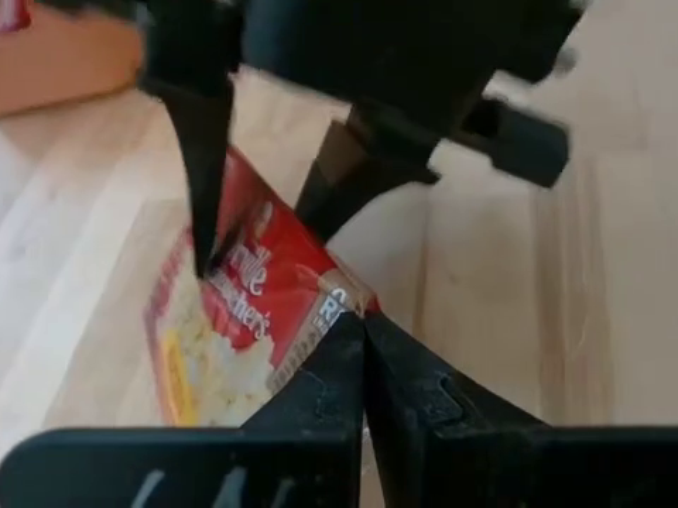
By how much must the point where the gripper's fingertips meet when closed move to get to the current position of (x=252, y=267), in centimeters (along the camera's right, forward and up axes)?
(-3.4, 3.8, 1.6)

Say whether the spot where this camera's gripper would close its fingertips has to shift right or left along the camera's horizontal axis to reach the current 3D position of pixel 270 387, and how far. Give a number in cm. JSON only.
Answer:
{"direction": "left", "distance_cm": 2.4}

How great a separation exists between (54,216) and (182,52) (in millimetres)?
270

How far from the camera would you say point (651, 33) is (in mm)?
250

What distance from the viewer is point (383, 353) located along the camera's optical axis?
83 millimetres

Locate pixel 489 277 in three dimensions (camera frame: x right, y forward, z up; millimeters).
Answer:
(64, 198, -10)

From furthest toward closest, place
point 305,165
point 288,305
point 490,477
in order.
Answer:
point 305,165 > point 288,305 > point 490,477

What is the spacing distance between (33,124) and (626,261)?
48.9 centimetres

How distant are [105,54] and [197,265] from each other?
28.7 centimetres

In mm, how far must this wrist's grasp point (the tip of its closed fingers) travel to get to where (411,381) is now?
39

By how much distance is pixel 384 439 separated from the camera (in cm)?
8.2

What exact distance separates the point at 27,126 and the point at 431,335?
44.0 centimetres

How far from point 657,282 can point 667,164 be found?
61 mm

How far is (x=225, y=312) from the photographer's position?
154 millimetres

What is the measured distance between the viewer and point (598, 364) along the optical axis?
167mm

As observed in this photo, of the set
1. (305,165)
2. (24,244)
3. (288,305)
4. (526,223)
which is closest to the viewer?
(288,305)

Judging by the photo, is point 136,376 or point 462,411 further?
point 136,376

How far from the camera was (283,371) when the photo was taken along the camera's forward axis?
12.2 cm

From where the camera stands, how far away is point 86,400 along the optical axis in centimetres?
22.7

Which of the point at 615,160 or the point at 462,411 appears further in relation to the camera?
the point at 615,160

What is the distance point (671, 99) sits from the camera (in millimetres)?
223

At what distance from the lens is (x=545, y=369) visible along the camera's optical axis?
0.562 feet

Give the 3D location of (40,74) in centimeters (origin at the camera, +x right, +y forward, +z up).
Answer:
(-25.3, 37.4, 15.2)

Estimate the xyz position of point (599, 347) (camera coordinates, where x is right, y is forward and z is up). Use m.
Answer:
(0.095, 0.170, -0.034)

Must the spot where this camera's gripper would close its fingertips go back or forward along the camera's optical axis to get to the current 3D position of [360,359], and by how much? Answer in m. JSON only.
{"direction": "back", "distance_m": 0.030}

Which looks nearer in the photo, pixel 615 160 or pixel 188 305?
pixel 188 305

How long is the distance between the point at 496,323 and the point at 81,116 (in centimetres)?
39.6
